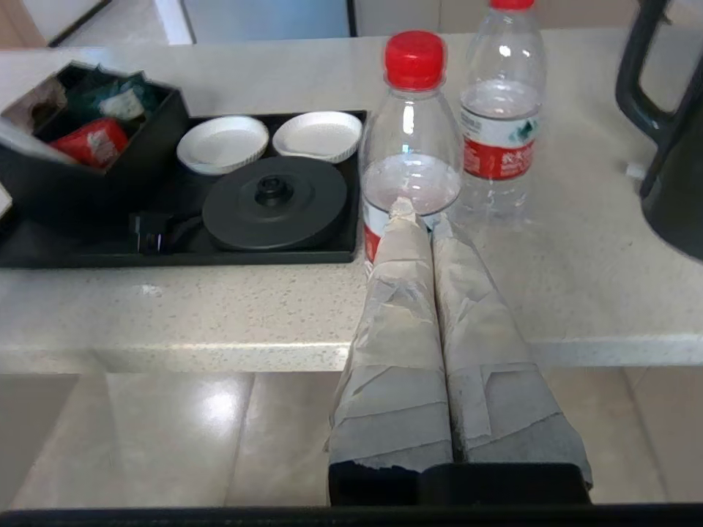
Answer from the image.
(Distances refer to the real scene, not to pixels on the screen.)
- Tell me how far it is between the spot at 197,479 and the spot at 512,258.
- 103.9 centimetres or so.
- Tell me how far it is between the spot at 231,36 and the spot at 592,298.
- 155.4 centimetres or so.
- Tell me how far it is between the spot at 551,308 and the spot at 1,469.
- 131.0 centimetres or so.
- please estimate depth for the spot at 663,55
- Around 57.8 centimetres.
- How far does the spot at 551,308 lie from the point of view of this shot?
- I'd estimate 33.8 centimetres.
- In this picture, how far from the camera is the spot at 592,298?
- About 34.1 centimetres from the camera.
